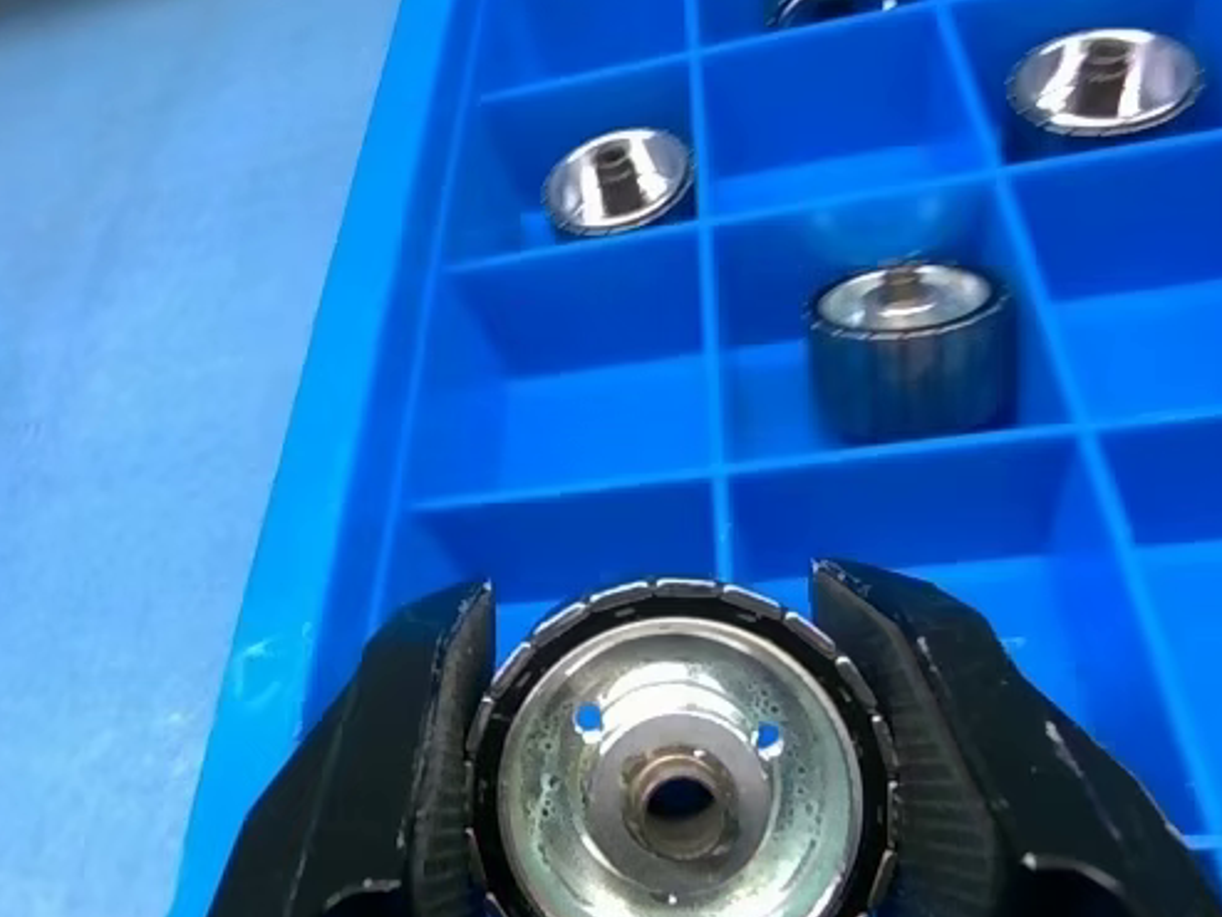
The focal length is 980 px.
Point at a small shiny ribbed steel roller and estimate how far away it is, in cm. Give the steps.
Position in the image: (910, 338)
Opposite edges: (810, 359), (1015, 339)
Apparent span = sqrt((1015 - 810)^2 + (359 - 339)^2) = 206 px
True span: about 3.4 cm
Distance from the camera = focal length * true span / apparent span = 980 * 3.4 / 206 = 16.2 cm
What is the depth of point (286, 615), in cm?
13.2
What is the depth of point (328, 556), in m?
0.14
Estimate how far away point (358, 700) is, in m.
0.08
